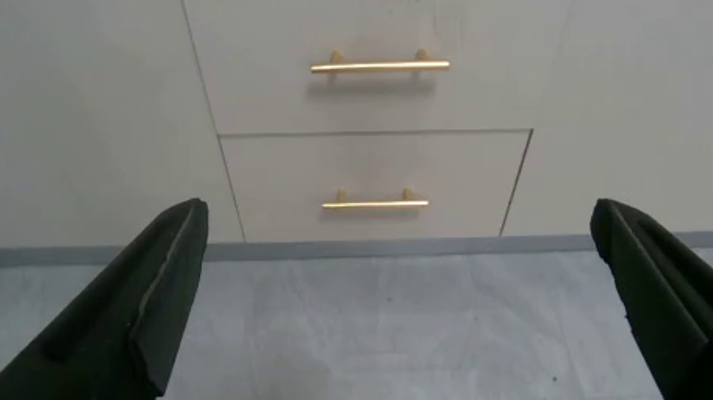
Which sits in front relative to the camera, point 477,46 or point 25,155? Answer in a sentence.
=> Point 477,46 sits closer.
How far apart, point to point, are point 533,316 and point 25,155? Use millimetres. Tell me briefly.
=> Estimated: 782 millimeters.
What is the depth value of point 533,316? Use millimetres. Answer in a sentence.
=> I'd estimate 841 millimeters.
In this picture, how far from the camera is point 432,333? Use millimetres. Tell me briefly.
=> 809 millimeters, roughly.
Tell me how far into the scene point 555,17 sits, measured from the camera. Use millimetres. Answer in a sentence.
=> I'd say 545 millimeters.
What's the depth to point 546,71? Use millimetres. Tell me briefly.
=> Estimated at 592 millimeters.
